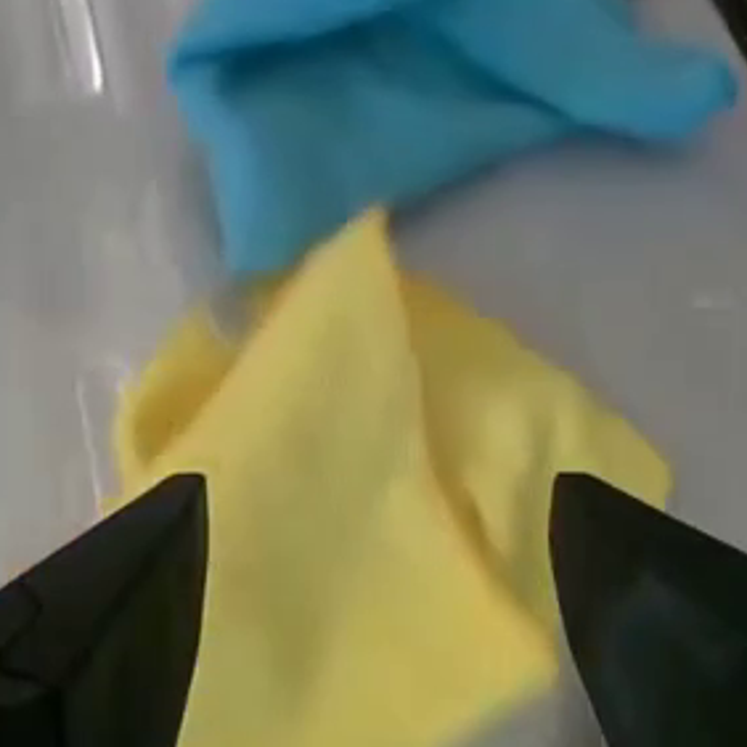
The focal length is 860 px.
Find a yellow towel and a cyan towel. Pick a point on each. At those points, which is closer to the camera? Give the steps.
Yellow towel: at (377, 430), depth ≈ 22.7 cm
Cyan towel: at (406, 41), depth ≈ 30.2 cm
Comparison: 22.7 < 30.2
Closer to the camera: yellow towel
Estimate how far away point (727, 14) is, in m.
0.365
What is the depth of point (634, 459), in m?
0.262
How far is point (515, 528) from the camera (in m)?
0.238
